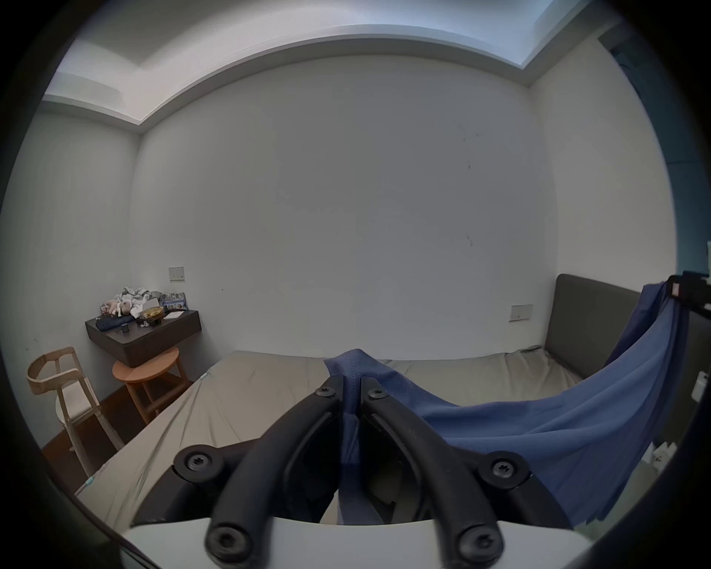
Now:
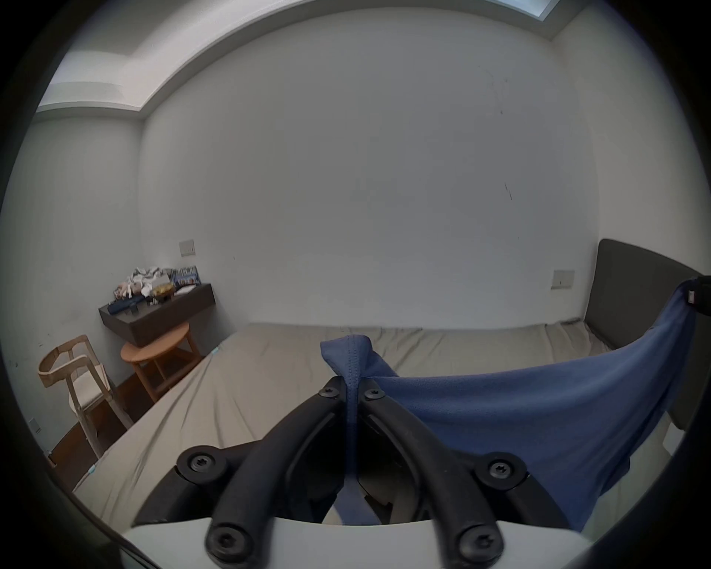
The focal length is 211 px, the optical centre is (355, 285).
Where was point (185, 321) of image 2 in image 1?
[174, 346]
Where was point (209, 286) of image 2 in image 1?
[196, 313]
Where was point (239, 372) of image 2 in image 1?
[229, 395]
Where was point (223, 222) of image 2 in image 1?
[214, 255]
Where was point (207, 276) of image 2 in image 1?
[193, 303]
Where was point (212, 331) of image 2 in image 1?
[198, 358]
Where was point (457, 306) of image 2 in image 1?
[423, 339]
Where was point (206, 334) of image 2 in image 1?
[193, 360]
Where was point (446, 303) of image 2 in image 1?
[413, 337]
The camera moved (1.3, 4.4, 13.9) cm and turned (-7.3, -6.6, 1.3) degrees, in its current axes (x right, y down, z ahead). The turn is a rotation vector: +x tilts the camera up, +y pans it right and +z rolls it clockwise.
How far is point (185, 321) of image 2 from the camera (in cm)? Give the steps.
Match in image 1: (174, 346)
Lens distortion: too large to triangulate
Depth ≈ 92.2 cm
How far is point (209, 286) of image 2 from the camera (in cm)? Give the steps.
Match in image 1: (196, 313)
Lens distortion: too large to triangulate
Depth ≈ 112.1 cm
